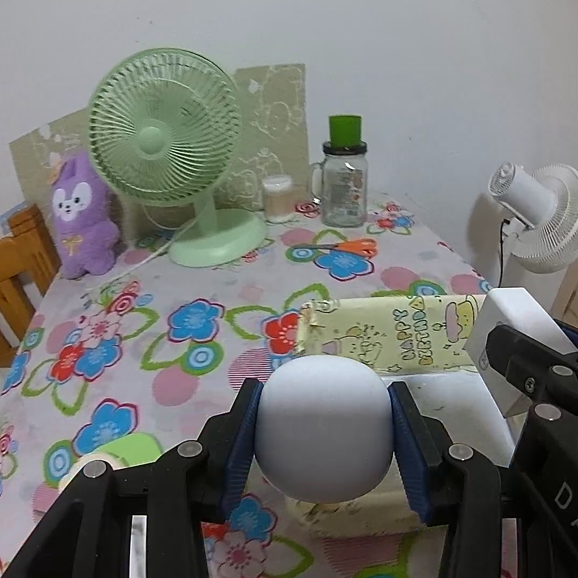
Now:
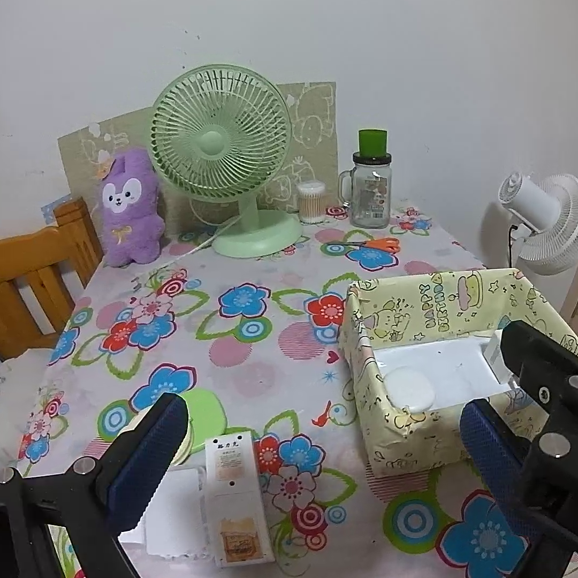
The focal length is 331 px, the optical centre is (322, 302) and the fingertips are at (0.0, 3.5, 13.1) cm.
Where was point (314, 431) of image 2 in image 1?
[265, 490]
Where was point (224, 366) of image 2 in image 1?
[167, 405]
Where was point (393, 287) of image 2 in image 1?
[358, 311]
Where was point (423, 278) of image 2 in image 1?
[399, 301]
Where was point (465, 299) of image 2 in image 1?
[454, 329]
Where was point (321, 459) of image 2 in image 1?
[272, 526]
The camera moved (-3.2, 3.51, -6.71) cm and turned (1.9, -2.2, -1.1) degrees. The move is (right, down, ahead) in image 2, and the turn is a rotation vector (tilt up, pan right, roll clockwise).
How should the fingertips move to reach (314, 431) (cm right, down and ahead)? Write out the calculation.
In image 1: (265, 490)
Lens distortion: too large to triangulate
Depth ≈ 29.1 cm
Right of the camera ≈ -0.7 cm
Down from the camera ≈ 12.0 cm
Offset = (right, down, depth) - fingertips = (-0.7, 12.0, 29.1) - (0.0, 3.5, 13.1) = (-0.7, 8.5, 16.0) cm
Between the fingers? no
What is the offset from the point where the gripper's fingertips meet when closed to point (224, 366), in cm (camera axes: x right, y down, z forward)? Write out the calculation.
In image 1: (167, 405)
Lens distortion: too large to triangulate
Depth ≈ 35.8 cm
Right of the camera ≈ -11.0 cm
Down from the camera ≈ 7.3 cm
Offset = (right, down, depth) - fingertips = (-11.0, 7.3, 35.8) - (0.0, 3.5, 13.1) = (-11.0, 3.8, 22.7) cm
Between the fingers? no
